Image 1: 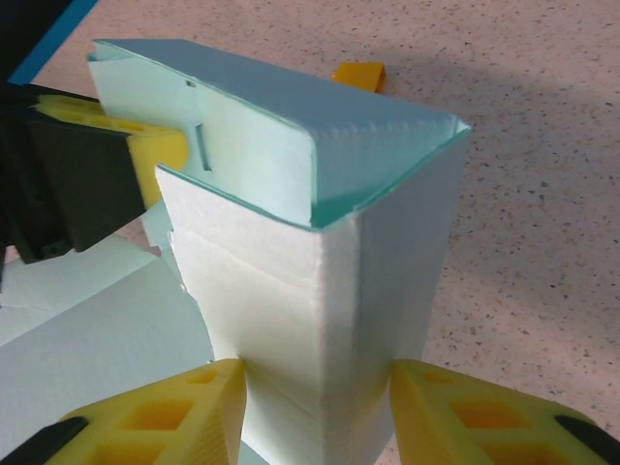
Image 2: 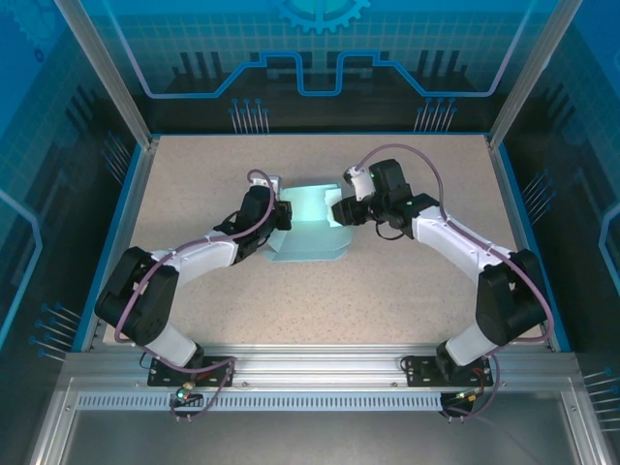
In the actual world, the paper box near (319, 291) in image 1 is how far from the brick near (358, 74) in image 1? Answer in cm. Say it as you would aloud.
Twenty-eight centimetres
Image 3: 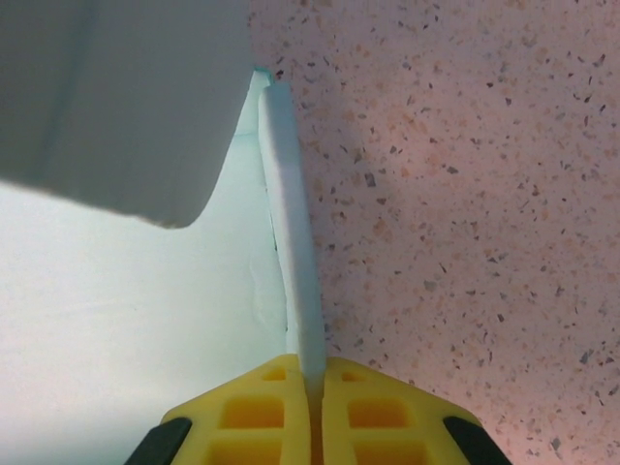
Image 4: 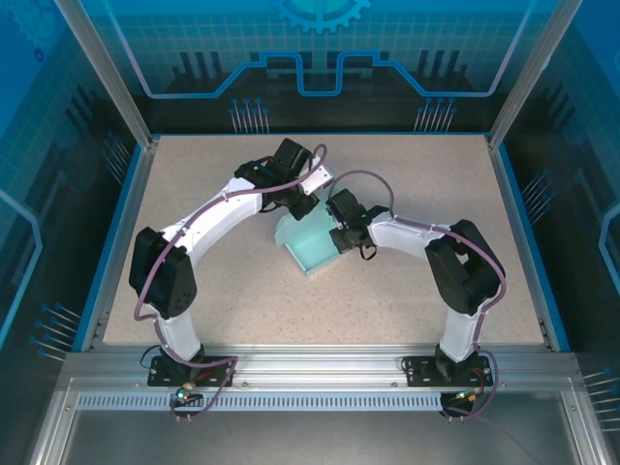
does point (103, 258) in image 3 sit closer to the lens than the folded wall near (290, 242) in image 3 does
No
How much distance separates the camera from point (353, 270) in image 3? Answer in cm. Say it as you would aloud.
Twelve centimetres
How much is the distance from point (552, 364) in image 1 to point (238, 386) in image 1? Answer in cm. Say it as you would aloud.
Twenty centimetres
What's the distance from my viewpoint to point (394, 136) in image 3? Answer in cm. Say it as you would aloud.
Twelve centimetres
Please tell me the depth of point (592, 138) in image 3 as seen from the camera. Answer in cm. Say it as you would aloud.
Thirteen centimetres
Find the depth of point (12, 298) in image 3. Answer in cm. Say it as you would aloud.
Twelve centimetres
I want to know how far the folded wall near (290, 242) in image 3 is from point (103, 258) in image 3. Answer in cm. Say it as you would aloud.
Seven centimetres
